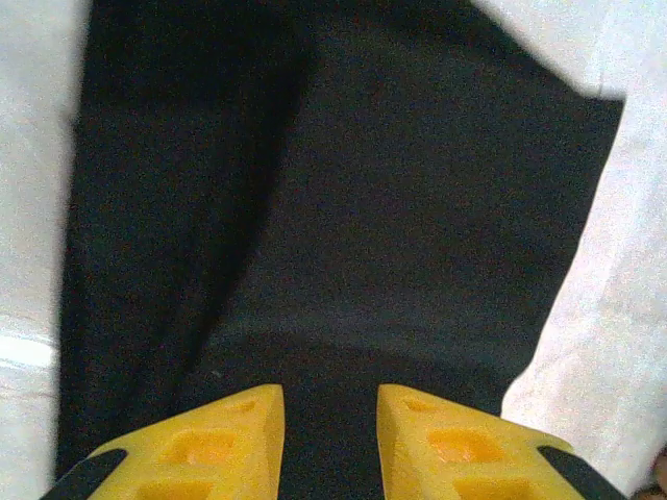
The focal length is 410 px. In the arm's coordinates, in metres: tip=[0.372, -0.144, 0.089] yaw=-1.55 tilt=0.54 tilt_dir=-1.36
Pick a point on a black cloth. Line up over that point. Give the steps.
Black cloth: at (329, 198)
Going straight down, the gripper lands at: (242, 302)
Offset right in the picture ~ 0.034 m
Offset up in the picture ~ 0.032 m
Picture right, in the arm's axes = (cos(yaw), sin(yaw)) = (cos(-1.55), sin(-1.55)) = (0.021, -1.000)
Picture up, in the arm's axes = (-sin(yaw), cos(yaw)) = (1.000, 0.021)
Move = offset right * picture right + offset up * picture up = 0.034 * (0.021, -1.000) + 0.032 * (1.000, 0.021) = (0.033, -0.033) m
Goal = tip + move = (0.372, -0.144) + (0.033, -0.033) = (0.405, -0.177) m
Length of the move = sqrt(0.033**2 + (-0.033)**2) = 0.047 m
Lined up to begin with (within 0.02 m)? 0.047 >= 0.02, so no
